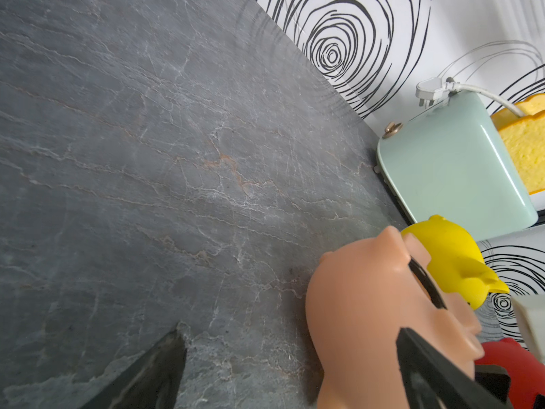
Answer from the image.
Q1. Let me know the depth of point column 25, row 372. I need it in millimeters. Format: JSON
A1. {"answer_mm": 100}

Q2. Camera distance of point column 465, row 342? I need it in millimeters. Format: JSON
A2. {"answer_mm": 118}

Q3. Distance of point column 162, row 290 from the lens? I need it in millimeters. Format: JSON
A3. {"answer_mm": 139}

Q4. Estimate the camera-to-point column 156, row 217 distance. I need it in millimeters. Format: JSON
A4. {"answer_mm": 152}

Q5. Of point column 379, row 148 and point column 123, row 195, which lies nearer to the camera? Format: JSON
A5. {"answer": "point column 123, row 195"}

